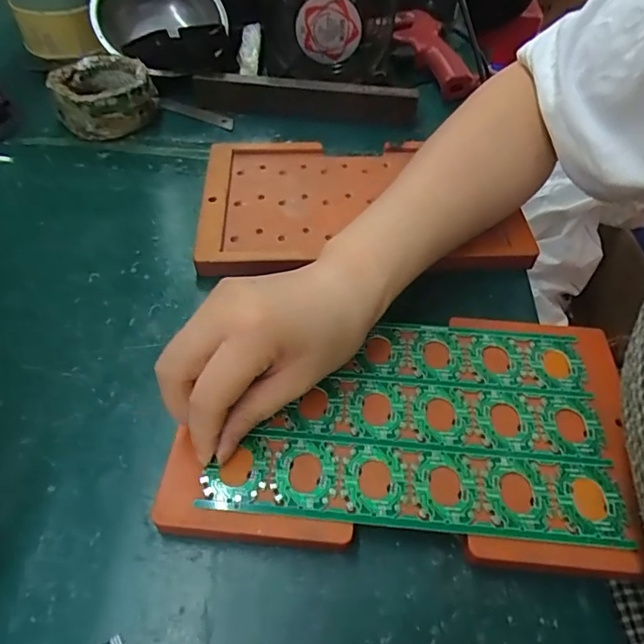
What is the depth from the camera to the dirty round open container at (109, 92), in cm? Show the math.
Opposite edges: (52, 96), (159, 96)
Physical size parallel to the image plane ~ 9.8 cm
Apparent size = 159 - 52 = 107 px
Focal length ~ 510 px
Distance = focal length * physical size / apparent size = 510 * 9.8 / 107 = 46.7 cm
